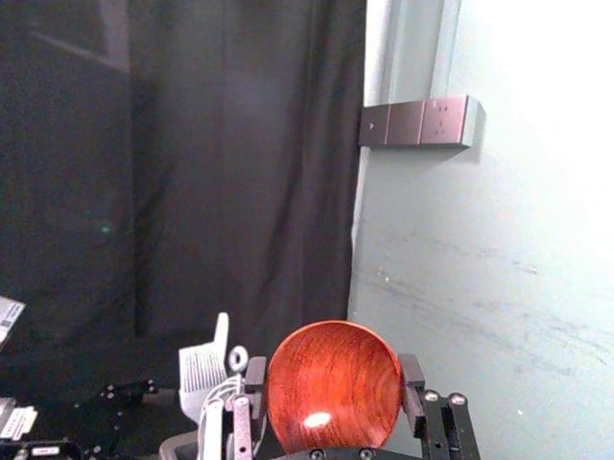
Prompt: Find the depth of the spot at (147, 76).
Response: 70.1 centimeters

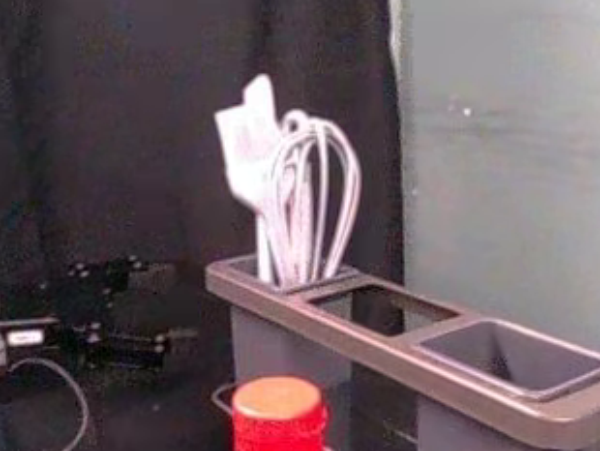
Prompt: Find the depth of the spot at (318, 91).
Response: 103.5 centimeters

